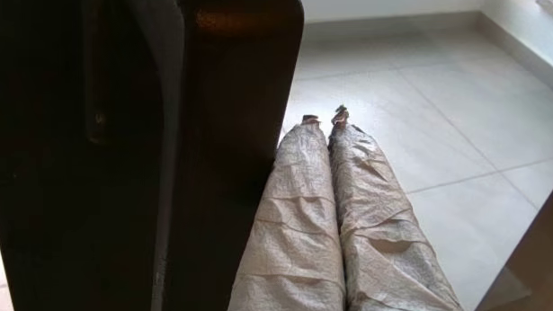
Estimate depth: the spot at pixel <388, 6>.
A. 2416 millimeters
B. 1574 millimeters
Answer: A
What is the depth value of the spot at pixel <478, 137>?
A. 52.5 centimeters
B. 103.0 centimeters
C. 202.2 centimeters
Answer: C
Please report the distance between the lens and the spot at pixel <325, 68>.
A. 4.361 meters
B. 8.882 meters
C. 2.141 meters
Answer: C
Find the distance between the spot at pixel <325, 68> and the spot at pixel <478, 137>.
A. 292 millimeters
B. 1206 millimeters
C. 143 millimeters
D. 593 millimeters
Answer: D
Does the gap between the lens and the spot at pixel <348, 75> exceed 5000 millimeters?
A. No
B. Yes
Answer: A
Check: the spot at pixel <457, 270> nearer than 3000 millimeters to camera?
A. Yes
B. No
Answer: A
